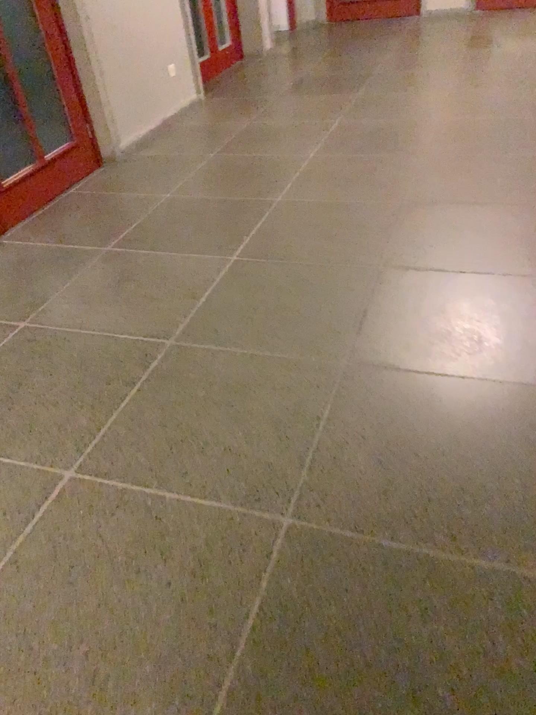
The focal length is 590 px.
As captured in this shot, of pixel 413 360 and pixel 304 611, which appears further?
pixel 413 360

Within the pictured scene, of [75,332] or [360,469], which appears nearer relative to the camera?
[360,469]

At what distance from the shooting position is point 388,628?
1301mm

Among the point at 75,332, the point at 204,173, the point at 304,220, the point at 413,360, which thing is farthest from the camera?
the point at 204,173

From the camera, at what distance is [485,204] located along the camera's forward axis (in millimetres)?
2955

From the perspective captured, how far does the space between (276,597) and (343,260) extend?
163 centimetres

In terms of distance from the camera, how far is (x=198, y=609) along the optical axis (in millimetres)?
1392

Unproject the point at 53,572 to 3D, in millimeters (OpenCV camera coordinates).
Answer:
(-549, 572, 1519)

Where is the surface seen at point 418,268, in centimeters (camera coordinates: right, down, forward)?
(65, -35, 252)

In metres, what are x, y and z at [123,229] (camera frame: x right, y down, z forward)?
(-0.78, -0.65, 3.19)

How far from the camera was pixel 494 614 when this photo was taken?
4.27 ft

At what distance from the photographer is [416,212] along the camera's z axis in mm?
2953

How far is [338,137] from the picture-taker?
405 cm

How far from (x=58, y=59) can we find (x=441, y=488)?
3.35 m

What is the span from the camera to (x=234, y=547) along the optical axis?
1517mm

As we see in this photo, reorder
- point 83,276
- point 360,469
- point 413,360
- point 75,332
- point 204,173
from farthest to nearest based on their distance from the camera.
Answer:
point 204,173
point 83,276
point 75,332
point 413,360
point 360,469

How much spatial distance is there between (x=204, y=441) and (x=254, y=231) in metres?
1.45

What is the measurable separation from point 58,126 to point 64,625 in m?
3.15

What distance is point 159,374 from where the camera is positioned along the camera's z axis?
6.98 feet

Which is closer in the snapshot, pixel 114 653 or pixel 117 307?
pixel 114 653

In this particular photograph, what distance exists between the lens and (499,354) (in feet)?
6.59

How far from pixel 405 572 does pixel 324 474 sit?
36 cm

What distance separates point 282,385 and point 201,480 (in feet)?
1.50
